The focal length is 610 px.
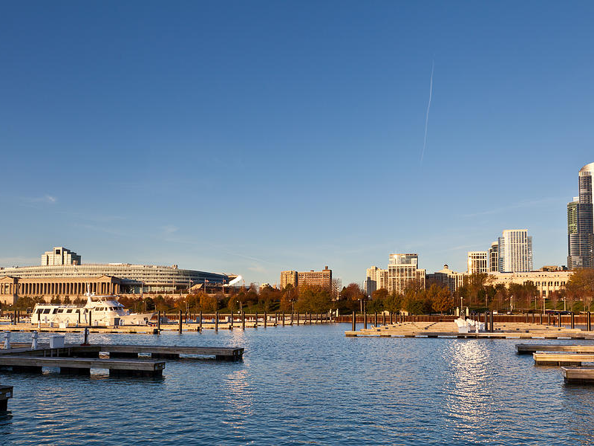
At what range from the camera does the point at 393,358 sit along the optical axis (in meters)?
56.7

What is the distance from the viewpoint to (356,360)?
5575 centimetres

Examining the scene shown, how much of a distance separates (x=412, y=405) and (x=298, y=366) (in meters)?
18.2

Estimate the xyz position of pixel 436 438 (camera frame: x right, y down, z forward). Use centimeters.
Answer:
(620, 953, 2703)

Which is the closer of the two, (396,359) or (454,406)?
(454,406)

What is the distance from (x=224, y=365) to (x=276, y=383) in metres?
11.6

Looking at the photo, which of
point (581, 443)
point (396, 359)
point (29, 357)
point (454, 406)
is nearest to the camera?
point (581, 443)

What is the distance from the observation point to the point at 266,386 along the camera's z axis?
40446mm

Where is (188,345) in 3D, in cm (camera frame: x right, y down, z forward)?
(-1335, 1501, 7506)

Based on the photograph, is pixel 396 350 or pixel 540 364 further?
pixel 396 350

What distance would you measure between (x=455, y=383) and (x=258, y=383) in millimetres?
13557

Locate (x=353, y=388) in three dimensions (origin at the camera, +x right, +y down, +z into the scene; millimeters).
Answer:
(3693, 10741, 39668)

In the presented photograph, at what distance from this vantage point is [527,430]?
28399mm

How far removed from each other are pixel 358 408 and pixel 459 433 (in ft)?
22.1

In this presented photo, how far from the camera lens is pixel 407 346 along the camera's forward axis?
7062 cm

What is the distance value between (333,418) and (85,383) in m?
19.8

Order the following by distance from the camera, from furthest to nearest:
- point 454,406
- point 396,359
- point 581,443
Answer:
point 396,359 > point 454,406 > point 581,443

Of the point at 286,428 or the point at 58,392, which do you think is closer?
the point at 286,428

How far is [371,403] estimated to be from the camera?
34.5m

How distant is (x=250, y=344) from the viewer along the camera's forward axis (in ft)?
246

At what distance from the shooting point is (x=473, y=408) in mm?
33295

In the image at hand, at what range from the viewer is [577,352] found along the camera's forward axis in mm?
58616

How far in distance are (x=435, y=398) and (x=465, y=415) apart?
15.4 feet
